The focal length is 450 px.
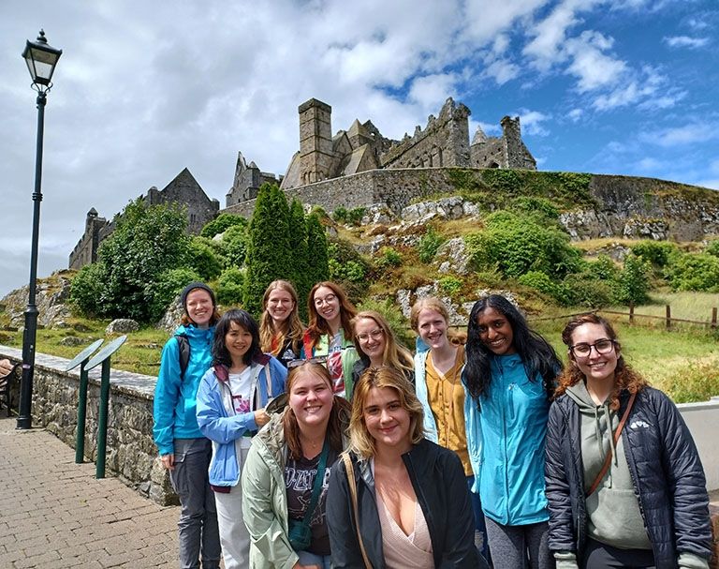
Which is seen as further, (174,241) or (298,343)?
(174,241)

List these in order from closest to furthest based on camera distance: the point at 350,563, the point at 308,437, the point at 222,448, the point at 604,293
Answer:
the point at 350,563
the point at 308,437
the point at 222,448
the point at 604,293

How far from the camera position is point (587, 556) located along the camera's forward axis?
1935 millimetres

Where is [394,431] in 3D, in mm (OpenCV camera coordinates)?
(147, 615, 1902)

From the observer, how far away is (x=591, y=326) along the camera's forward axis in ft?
6.75

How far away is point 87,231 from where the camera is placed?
37469 mm

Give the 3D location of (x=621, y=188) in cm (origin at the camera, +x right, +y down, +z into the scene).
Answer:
(1657, -605, 2880)

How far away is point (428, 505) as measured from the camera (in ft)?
5.92

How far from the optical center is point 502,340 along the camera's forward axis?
7.88ft

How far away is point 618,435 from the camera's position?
1913mm

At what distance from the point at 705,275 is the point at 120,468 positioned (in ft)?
72.3

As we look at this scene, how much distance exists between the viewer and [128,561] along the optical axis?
10.6ft

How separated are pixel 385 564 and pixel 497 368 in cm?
109

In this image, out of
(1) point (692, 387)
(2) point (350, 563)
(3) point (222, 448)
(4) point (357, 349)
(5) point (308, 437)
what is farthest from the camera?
(1) point (692, 387)

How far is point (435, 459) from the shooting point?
1.89m

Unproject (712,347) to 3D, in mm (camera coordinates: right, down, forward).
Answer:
(7952, 1411, 10234)

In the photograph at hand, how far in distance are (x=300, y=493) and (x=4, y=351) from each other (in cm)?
1114

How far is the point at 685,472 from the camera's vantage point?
179 cm

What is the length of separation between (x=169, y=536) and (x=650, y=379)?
6.71m

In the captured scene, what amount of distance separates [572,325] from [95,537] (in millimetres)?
3876

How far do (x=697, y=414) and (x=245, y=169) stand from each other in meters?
48.3

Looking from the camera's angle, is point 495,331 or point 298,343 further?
point 298,343
